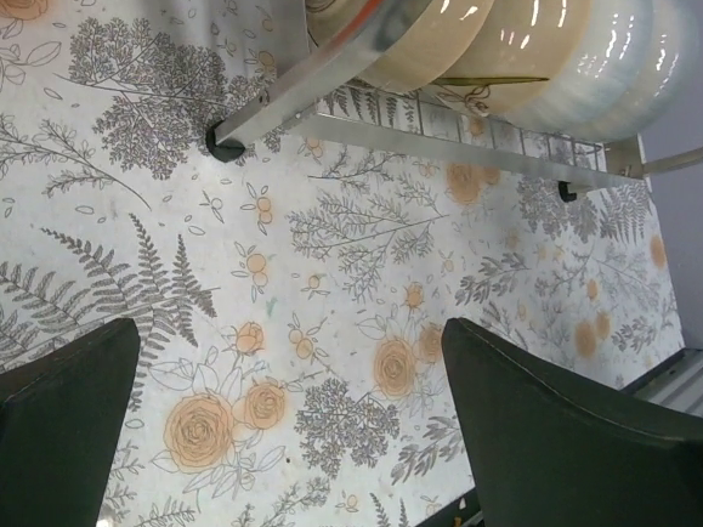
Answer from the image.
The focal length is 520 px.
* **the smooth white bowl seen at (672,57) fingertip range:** 34.8 cm
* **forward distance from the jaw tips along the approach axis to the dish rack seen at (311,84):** 12.6 cm
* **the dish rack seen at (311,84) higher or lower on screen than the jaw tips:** higher
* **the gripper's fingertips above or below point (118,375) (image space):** above
